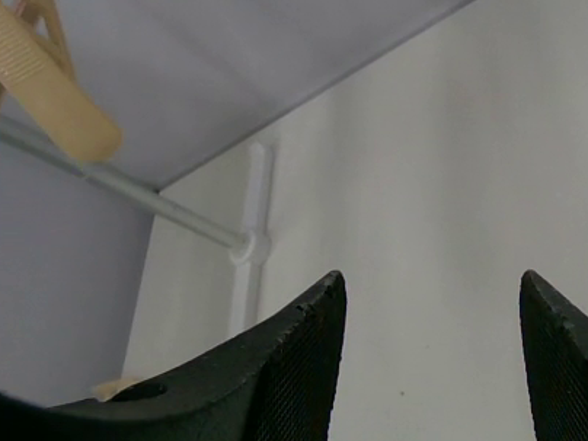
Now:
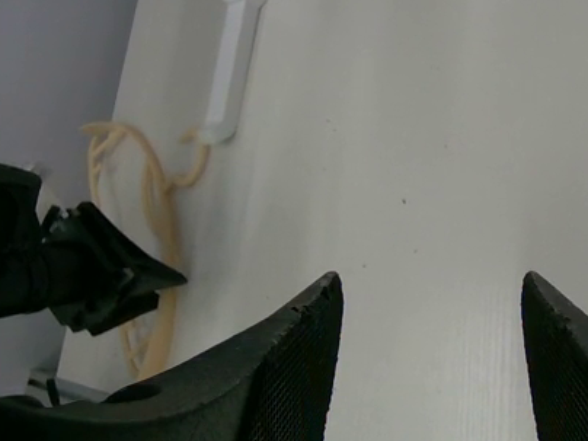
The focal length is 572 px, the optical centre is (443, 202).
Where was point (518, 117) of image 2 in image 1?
[474, 319]
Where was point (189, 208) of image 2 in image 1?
hidden
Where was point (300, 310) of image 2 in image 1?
on the gripper
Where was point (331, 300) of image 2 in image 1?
on the gripper
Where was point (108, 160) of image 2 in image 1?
hidden
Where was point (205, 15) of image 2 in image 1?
[211, 276]
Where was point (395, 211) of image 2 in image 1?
[395, 404]
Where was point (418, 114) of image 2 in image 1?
[402, 328]
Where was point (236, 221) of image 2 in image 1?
out of view
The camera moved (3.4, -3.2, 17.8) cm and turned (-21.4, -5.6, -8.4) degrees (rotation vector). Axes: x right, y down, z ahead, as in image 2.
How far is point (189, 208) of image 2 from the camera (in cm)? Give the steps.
Same point in image 1: hidden, so can't triangulate
Depth by eye ≈ 61.9 cm
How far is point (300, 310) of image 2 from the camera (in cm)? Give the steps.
Same point in image 1: it moves with the camera, so can't triangulate
Depth by eye ≈ 11.0 cm
